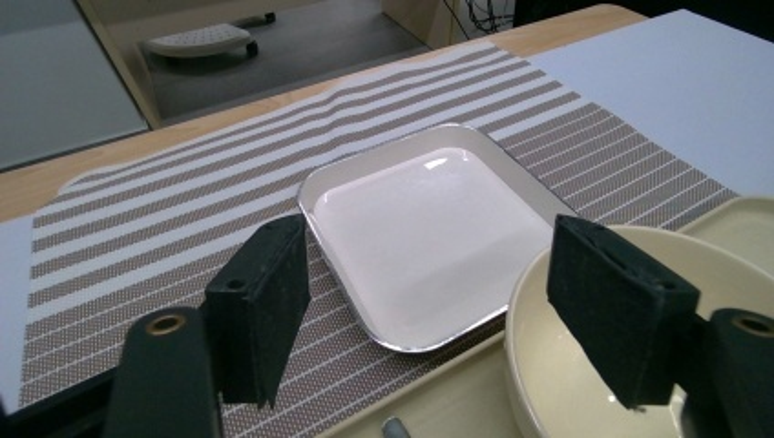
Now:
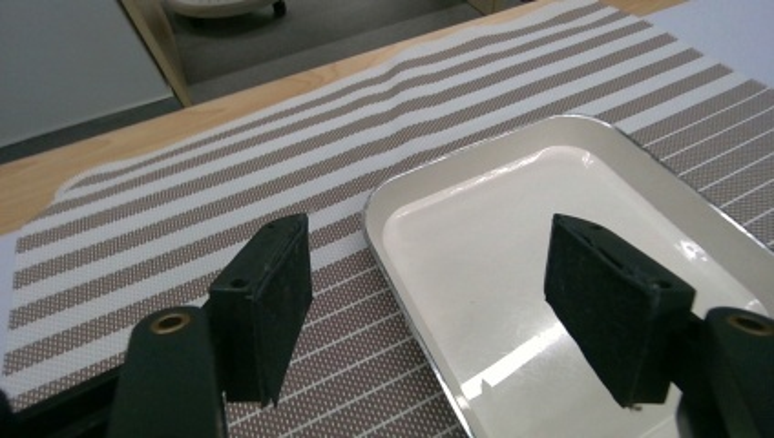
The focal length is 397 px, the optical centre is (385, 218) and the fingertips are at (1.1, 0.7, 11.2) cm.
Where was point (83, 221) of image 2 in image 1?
[85, 206]
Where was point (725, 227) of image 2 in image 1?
[553, 201]
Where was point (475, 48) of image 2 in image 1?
[397, 80]
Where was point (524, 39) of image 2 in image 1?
[435, 73]
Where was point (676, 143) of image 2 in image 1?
[531, 145]
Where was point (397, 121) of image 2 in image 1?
[331, 132]
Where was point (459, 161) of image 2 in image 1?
[371, 157]
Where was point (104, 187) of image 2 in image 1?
[101, 182]
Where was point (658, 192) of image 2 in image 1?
[510, 177]
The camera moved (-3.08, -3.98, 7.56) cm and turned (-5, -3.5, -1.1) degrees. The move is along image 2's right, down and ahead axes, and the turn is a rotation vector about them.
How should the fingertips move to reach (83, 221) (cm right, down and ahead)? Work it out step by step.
Same point in image 1: (85, 206)
Lens distortion: small
Without the rotation = (85, 206) rotated by (5, 3.5, 1.1) degrees = (120, 167)
Parallax in y = 167 - 221 = -54 px
Pixels from centre = 167 - 218 = -51 px
Depth = (focal length * move down - pixels from centre * move ahead) / parallax = (397 * (-3.98) - (-51) * 7.56) / (-54) = (-1580.06 - (-385.56)) / (-54) = -1194.5 / (-54) = 22.1 cm
Right of the camera ≈ -17.1 cm
Down from the camera ≈ 0.2 cm
Offset = (right, down, depth) - fingertips = (-17.1, 0.2, 22.1) - (1.1, 0.7, 11.2) = (-18.2, -0.5, 10.9) cm
Between the fingers? no
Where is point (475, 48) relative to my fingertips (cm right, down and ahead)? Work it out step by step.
Same point in image 1: (397, 80)
Lens distortion: small
Without the rotation = (397, 80) rotated by (5, 3.5, 1.1) degrees = (425, 40)
Parallax in x = 425 - 475 = -50 px
Pixels from centre = 425 - 385 = 40 px
Depth = (focal length * move right - pixels from centre * move ahead) / parallax = (397 * (-3.08) - 40 * 7.56) / (-50) = (-1222.76 - 302.4) / (-50) = -1525.16 / (-50) = 30.5 cm
Right of the camera = (x - centre x) * depth / focal length = (475 - 385) * 30.5 / 397 = 6.9 cm
Down from the camera = (y - centre y) * depth / focal length = (48 - 218) * 30.5 / 397 = -13.1 cm
Offset = (right, down, depth) - fingertips = (6.9, -13.1, 30.5) - (1.1, 0.7, 11.2) = (5.8, -13.8, 19.3) cm
Between the fingers? no
